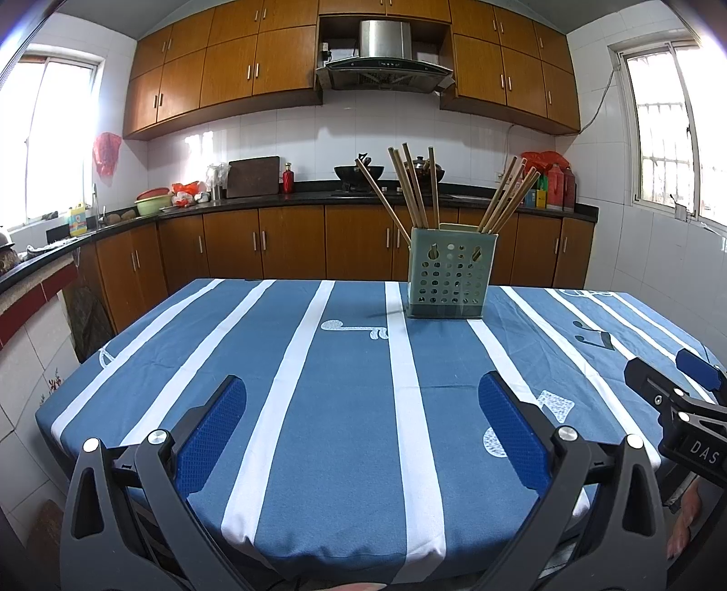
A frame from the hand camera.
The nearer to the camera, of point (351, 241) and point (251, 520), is point (251, 520).
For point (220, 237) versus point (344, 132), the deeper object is point (344, 132).
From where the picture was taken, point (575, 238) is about 155 centimetres away.
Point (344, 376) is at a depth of 30 centimetres.
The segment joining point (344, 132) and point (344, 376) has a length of 198 centimetres.
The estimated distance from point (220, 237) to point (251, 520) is 164 centimetres.
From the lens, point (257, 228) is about 149 centimetres away.
